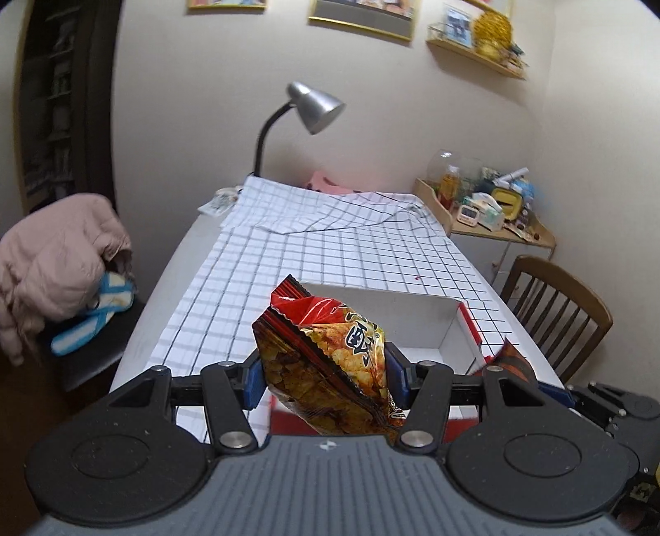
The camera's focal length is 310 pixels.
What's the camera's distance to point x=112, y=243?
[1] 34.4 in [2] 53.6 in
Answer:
1
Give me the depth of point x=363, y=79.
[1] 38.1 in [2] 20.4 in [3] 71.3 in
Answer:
1
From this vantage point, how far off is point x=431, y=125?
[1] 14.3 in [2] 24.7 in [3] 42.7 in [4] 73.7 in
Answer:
3
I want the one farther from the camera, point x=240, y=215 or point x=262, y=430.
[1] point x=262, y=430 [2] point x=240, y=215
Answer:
2
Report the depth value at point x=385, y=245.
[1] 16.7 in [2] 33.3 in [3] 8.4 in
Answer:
2
